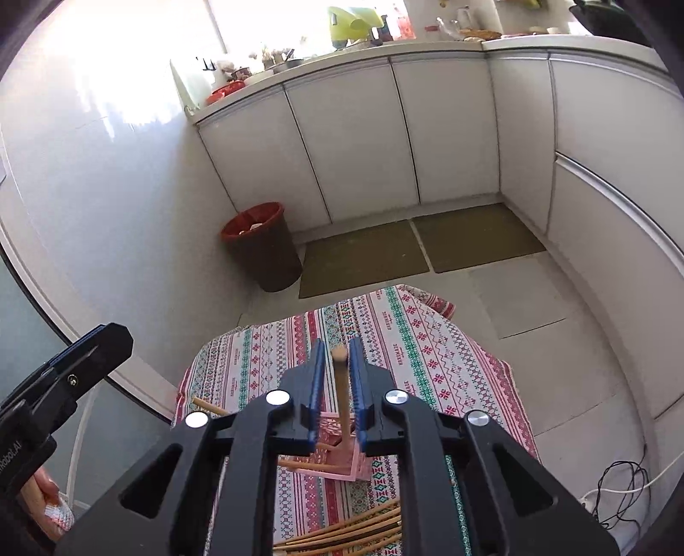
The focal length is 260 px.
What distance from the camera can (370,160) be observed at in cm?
95.9

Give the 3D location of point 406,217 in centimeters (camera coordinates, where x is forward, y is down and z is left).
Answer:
(115.3, -29.6, -31.6)

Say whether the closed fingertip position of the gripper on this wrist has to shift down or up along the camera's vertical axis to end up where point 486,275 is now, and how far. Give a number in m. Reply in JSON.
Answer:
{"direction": "up", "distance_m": 0.062}

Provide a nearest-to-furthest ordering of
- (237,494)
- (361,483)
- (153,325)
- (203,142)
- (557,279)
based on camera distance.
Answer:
(237,494)
(361,483)
(153,325)
(557,279)
(203,142)

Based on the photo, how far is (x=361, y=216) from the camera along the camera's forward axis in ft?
3.75

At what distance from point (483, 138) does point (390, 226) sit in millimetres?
591

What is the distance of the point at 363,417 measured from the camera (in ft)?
0.24

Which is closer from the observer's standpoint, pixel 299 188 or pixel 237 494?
pixel 237 494

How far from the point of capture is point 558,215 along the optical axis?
0.61m

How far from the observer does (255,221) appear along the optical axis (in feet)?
3.45

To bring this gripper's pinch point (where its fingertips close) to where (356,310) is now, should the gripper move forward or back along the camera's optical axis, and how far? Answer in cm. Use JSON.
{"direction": "forward", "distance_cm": 36.3}

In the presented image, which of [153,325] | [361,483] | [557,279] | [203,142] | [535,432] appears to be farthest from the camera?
[203,142]

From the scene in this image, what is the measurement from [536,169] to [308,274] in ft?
3.21

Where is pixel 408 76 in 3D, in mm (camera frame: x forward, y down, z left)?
(716, -748, -255)

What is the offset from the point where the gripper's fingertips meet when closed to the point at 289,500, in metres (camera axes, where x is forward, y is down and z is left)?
(0.142, 0.270, 0.069)

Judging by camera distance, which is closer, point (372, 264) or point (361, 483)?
point (361, 483)

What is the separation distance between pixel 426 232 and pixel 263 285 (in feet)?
2.35

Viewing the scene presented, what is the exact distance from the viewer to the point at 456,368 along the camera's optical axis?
36.1cm

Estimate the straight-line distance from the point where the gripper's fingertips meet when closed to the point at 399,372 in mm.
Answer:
295

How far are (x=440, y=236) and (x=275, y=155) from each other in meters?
0.75

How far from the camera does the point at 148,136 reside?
57.0cm

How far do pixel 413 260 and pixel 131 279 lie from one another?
92.3cm

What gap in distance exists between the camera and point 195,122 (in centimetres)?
80.7

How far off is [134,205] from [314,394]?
0.74 metres

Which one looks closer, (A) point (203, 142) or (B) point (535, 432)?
(B) point (535, 432)

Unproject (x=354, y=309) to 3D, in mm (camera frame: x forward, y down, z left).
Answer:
(494, 51, -31)

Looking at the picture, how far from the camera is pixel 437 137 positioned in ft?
2.86
